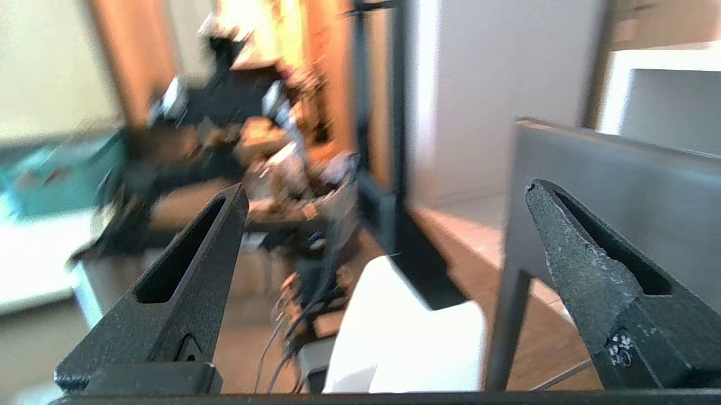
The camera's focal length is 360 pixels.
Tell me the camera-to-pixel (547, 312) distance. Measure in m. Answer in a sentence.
Seen from the camera, pixel (547, 312) lies at a depth of 1.29 metres.
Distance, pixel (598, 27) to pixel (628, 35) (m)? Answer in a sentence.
distance from pixel (598, 27) to pixel (628, 35) is roughly 0.30 metres
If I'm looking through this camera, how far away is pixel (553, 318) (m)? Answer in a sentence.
Measured from the camera, pixel (553, 318) is 1.26 metres away.
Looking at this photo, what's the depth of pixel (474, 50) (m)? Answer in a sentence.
From where the picture was taken, pixel (474, 50) is about 1.98 metres away.
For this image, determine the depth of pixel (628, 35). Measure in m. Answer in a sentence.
Pixel (628, 35) is at a depth of 2.36 metres.
